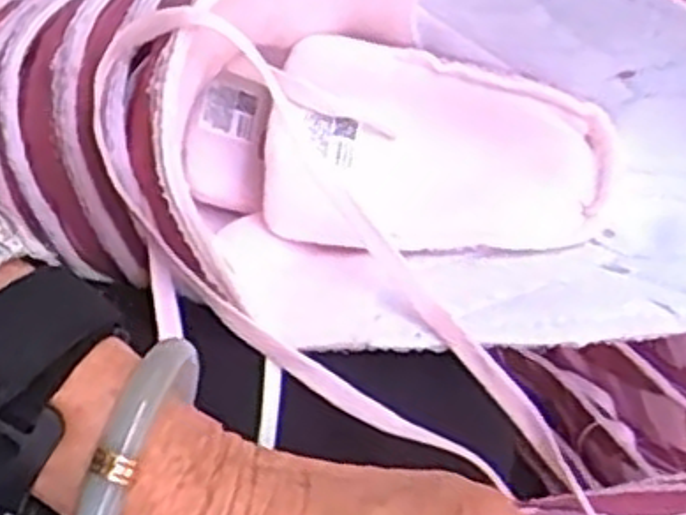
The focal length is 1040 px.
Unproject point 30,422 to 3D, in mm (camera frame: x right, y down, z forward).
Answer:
(-71, 38, 231)

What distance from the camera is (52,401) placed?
233 mm

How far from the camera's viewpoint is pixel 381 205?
0.401 meters

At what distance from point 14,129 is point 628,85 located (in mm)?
233

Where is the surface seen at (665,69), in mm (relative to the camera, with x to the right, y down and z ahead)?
(116, -68, 397)

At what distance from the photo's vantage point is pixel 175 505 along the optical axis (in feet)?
0.756

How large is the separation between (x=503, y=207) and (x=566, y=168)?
3.0 cm

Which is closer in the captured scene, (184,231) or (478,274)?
(184,231)

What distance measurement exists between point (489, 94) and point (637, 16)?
2.33 inches

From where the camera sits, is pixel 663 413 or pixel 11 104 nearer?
pixel 11 104

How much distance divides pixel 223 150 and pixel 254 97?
0.029m

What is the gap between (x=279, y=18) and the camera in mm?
403

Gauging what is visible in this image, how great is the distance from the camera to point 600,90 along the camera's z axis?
16.01 inches

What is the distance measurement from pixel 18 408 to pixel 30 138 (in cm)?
18.9

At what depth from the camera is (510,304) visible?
0.369 metres

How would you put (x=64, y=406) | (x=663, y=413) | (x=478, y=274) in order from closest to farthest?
(x=64, y=406) < (x=478, y=274) < (x=663, y=413)

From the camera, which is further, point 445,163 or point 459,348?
point 445,163

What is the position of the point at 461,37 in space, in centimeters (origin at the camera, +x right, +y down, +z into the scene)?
(4.4, -8.4, 40.8)

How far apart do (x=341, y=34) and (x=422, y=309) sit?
4.70 inches

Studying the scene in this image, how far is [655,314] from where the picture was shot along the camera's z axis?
0.368 meters

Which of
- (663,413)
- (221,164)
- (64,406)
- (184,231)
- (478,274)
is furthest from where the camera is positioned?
(663,413)

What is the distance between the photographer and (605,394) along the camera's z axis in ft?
2.034

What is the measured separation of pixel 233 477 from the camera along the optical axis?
24.2 cm
